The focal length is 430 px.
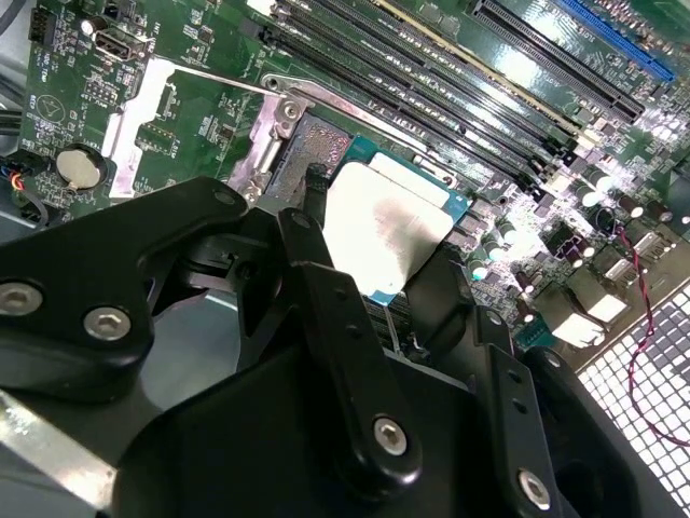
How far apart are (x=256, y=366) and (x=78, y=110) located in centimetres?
18.3

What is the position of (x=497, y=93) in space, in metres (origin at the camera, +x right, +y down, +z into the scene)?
(0.068, -0.072, 0.187)

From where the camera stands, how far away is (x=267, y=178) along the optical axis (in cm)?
20.7

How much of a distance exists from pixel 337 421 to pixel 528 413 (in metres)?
0.042

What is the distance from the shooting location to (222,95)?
0.622ft

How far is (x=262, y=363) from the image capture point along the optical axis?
74 millimetres

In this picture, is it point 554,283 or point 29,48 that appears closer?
point 29,48

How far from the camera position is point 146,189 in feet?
0.706

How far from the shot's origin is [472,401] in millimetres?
88

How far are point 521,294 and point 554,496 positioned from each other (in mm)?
197

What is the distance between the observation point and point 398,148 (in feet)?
0.661

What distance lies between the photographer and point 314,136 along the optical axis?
0.645 ft

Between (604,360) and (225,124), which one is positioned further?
(604,360)

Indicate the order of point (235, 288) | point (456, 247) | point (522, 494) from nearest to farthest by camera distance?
point (522, 494)
point (235, 288)
point (456, 247)

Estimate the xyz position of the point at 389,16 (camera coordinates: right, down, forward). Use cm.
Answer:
(1.9, -9.6, 17.0)

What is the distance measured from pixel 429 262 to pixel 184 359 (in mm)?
128

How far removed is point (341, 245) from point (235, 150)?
0.088 metres

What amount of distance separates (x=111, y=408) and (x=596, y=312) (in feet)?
0.754

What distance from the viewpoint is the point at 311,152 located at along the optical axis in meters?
0.201

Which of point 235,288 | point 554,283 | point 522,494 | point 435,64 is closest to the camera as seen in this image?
point 522,494

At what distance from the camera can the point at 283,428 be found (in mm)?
63

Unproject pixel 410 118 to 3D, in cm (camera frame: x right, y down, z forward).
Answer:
(3.0, -6.2, 19.1)

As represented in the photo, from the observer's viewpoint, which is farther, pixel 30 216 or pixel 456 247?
pixel 30 216
